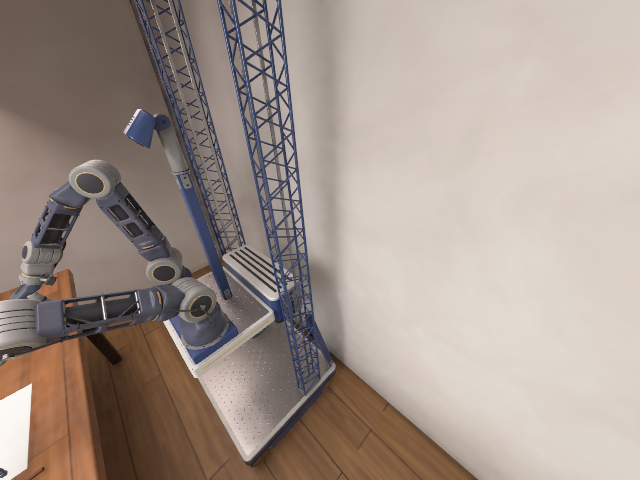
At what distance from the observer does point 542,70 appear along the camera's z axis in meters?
0.46

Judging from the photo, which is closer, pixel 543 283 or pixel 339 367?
pixel 543 283

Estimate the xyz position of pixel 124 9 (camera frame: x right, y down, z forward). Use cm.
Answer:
(-128.2, -151.1, 156.3)

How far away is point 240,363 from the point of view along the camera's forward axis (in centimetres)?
146.0

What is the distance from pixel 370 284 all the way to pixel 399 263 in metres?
0.22

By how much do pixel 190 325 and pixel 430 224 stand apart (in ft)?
2.73

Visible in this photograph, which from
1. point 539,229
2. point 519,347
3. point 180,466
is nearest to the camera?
point 539,229

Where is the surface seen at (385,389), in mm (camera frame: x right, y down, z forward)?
(374, 854, 1362)

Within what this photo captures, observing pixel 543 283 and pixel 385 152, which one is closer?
pixel 543 283

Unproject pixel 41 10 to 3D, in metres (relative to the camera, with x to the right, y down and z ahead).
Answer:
(-1.573, -1.297, 1.347)

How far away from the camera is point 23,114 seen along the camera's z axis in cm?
142.4

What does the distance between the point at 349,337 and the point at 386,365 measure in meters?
0.25

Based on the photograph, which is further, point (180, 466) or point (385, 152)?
point (180, 466)

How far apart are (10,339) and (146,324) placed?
1.84m

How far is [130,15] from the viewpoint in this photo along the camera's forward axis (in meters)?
1.59

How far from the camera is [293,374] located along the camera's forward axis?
138.5 centimetres

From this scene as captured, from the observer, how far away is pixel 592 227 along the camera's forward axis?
1.626 feet

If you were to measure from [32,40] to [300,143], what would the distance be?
1754 millimetres

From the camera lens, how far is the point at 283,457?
1214 mm

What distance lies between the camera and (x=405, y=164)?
2.374 feet

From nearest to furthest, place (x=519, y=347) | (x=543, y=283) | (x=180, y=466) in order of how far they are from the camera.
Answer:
(x=543, y=283) → (x=519, y=347) → (x=180, y=466)

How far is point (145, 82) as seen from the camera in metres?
1.75

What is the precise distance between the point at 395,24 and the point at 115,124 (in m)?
2.03
